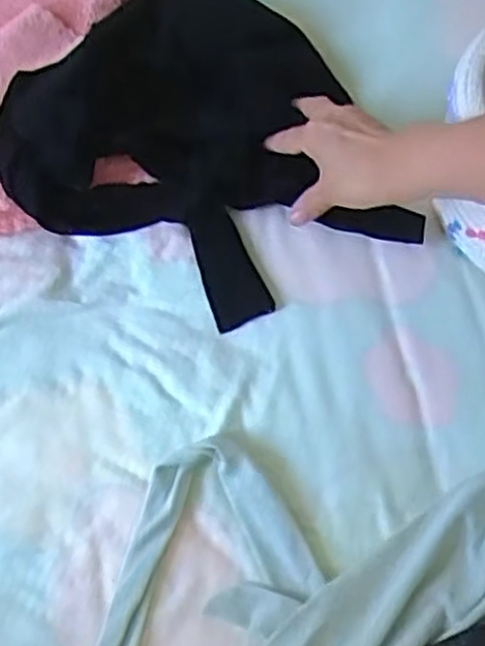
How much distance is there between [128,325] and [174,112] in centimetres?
17.1

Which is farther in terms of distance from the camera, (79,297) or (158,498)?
(79,297)

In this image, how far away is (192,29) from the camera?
623 millimetres

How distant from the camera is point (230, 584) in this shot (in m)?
0.526

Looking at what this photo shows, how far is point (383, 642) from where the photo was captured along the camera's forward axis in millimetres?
496

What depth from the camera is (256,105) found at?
60.7 cm

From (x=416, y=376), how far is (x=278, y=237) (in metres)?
0.151

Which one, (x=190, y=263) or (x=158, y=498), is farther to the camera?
(x=190, y=263)

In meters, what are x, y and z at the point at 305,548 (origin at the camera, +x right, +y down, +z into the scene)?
(0.041, 0.147, 0.518)

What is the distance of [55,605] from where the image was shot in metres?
0.521

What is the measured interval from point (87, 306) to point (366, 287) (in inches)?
8.47

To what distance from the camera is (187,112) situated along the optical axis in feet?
1.961

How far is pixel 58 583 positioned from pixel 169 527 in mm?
81

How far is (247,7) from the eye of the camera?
25.67 inches

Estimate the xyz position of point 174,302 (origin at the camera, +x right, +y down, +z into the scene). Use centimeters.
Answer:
(-5.3, -1.6, 59.3)

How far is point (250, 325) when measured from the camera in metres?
0.578

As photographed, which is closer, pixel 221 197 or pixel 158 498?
pixel 158 498

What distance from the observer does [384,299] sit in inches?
22.64

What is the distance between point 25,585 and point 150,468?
0.110 m

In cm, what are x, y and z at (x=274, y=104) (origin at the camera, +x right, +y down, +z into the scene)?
(2.6, -17.6, 60.9)

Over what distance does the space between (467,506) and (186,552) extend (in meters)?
0.190
